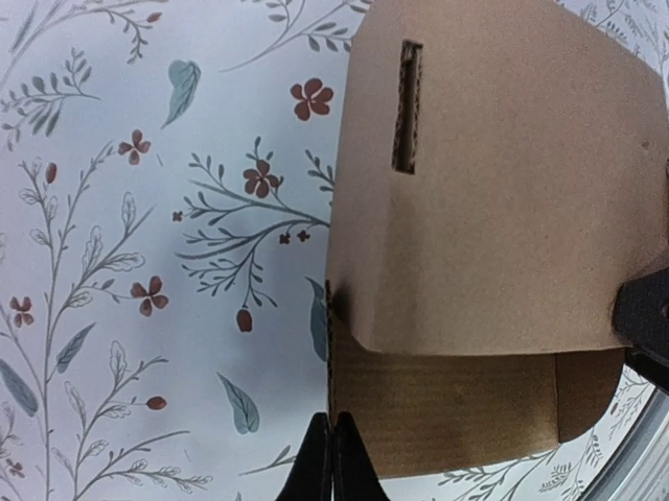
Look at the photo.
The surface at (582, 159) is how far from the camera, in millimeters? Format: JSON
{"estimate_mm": 77}
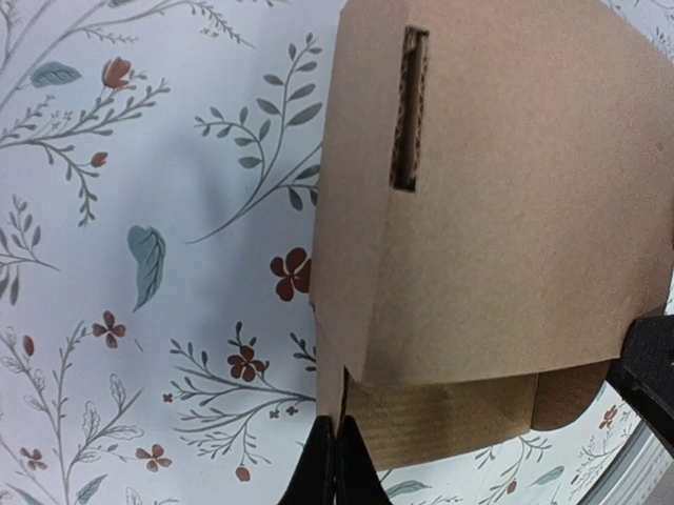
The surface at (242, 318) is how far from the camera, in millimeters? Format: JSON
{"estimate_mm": 115}
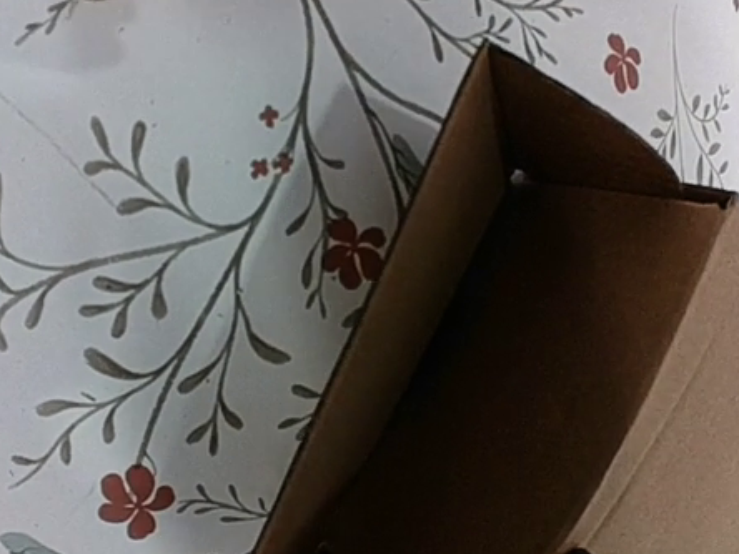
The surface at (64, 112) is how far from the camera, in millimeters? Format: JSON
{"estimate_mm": 91}
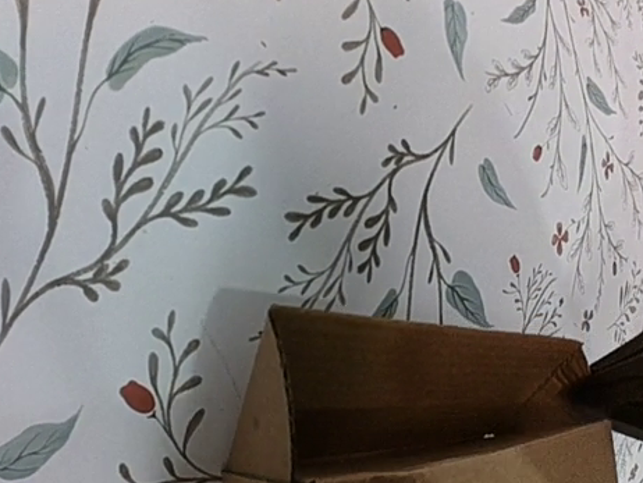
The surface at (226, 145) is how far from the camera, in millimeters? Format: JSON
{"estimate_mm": 123}
